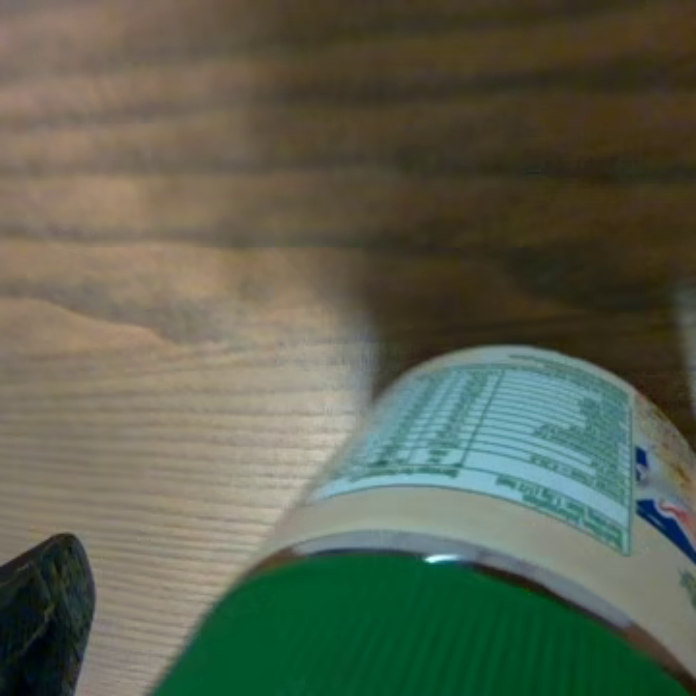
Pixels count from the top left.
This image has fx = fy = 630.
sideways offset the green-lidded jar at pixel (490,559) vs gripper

right: 0.010 m

